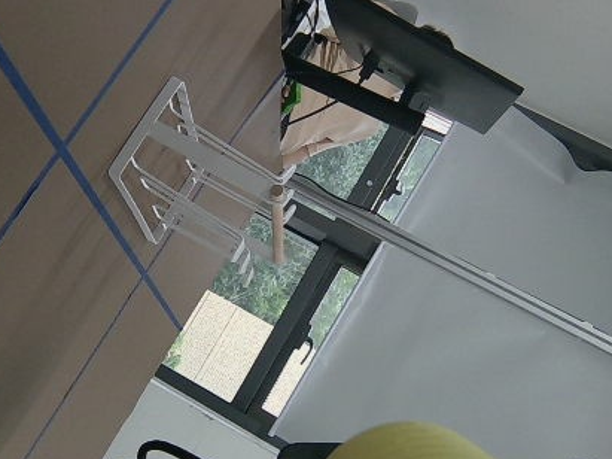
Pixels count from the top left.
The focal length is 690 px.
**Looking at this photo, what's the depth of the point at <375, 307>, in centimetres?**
261.5 centimetres

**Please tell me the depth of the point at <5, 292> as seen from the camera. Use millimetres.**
635 millimetres

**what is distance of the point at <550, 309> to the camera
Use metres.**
1.382 metres

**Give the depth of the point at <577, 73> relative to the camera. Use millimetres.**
2693 millimetres

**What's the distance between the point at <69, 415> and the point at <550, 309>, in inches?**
36.4 inches

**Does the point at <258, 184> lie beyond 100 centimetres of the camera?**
no

